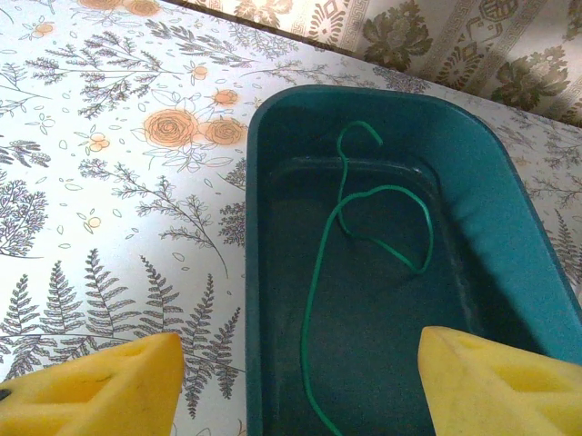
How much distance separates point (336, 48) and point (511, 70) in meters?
0.175

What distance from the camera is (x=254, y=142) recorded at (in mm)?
192

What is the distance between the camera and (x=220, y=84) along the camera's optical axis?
305 mm

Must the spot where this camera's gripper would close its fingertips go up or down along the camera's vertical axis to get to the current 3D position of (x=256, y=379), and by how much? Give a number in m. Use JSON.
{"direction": "down", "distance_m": 0.027}

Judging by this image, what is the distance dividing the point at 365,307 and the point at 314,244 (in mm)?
52

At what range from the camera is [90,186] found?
9.30 inches

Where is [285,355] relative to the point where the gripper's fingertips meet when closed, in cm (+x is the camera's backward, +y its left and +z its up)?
(-10.5, 0.6, -4.3)

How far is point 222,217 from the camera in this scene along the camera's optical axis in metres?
0.241

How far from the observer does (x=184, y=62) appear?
312 millimetres

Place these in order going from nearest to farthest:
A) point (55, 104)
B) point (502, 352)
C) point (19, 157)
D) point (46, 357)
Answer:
point (502, 352) → point (46, 357) → point (19, 157) → point (55, 104)

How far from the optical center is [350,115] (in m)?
0.241

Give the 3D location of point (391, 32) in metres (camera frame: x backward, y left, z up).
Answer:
(-0.343, -0.095, 0.182)

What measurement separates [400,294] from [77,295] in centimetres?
19.5

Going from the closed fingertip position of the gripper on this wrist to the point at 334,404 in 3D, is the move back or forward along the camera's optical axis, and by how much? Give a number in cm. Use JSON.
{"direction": "forward", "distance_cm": 9.8}

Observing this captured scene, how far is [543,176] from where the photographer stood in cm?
31.5

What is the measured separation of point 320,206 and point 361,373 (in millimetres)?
112

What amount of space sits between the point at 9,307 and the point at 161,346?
0.549ft

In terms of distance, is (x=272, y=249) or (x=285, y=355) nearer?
(x=285, y=355)

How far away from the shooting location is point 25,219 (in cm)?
21.8

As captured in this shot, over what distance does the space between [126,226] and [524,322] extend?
0.245 meters

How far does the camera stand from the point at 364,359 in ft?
0.676

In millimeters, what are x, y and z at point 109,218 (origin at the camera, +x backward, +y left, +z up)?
(-227, 119, 0)

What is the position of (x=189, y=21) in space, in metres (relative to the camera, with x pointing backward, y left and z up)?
(-0.343, 0.102, 0.193)

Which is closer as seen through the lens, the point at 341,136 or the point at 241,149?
the point at 341,136

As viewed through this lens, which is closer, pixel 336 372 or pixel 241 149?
pixel 336 372

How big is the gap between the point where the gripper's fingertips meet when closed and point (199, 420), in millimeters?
122

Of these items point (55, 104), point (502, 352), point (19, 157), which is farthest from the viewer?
point (55, 104)
